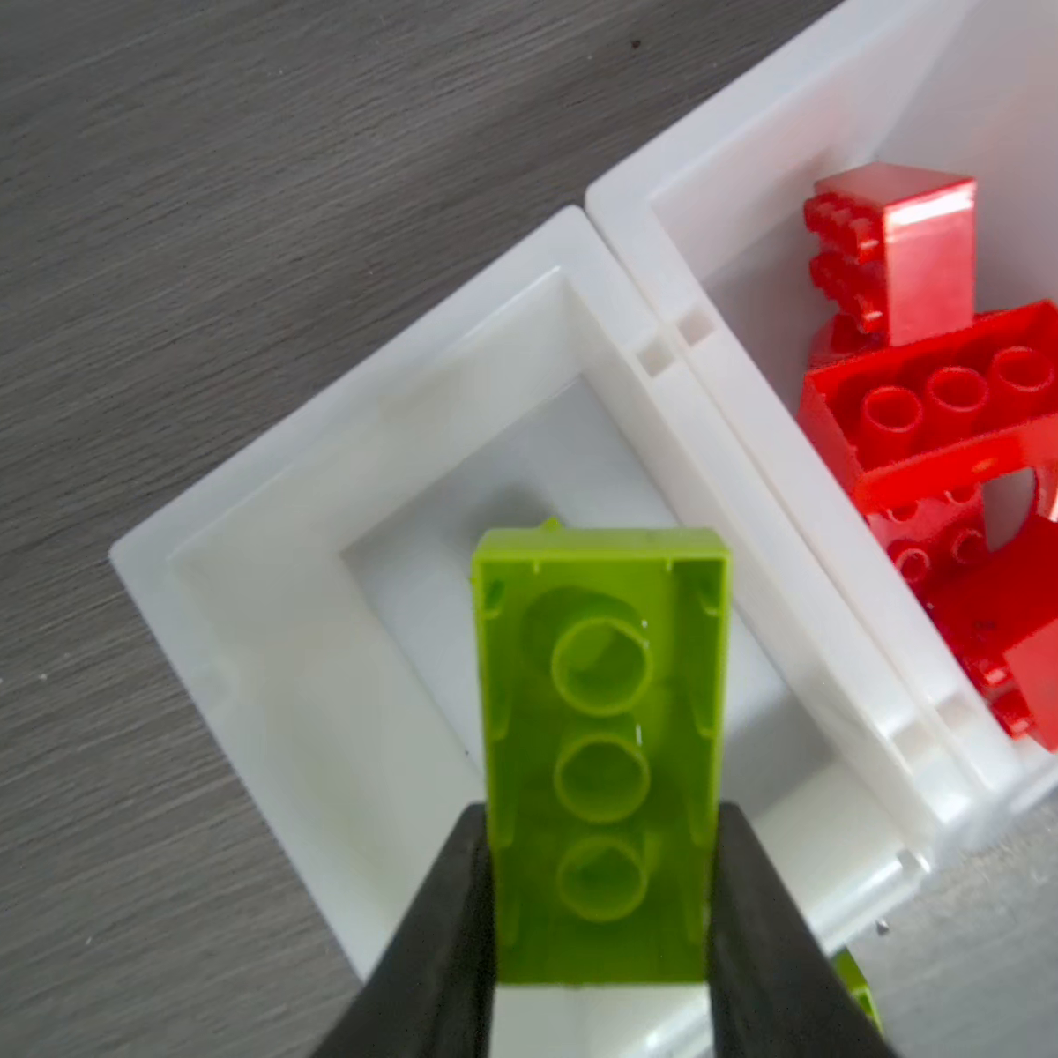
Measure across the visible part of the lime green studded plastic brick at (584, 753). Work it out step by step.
Physical span ≈ 3.1 cm
Opposite edges: (485, 752), (719, 756)
Span in the image = √((719 - 485)² + (756 - 752)²) = 234 px
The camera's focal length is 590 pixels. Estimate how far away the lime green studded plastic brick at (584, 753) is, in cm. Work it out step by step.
Depth = focal length · physical span / span in the image = 590 · 3.1 / 234 = 7.8 cm
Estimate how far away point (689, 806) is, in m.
0.08
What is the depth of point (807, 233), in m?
0.20
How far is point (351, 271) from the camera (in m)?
0.20
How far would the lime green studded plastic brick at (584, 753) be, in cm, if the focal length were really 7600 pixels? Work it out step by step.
Depth = focal length · physical span / span in the image = 7600 · 3.1 / 234 = 100.7 cm
